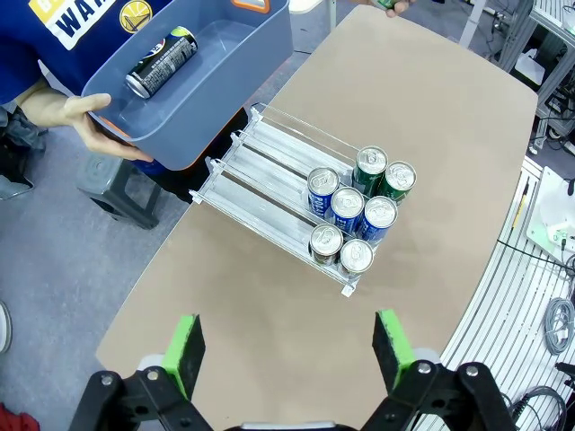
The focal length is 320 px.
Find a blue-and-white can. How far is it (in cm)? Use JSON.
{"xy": [380, 213], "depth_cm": 48.2}
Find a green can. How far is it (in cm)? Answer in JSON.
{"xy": [400, 177], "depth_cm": 49.7}
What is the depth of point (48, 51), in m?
0.383
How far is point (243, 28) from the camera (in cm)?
46.7
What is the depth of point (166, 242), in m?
0.655
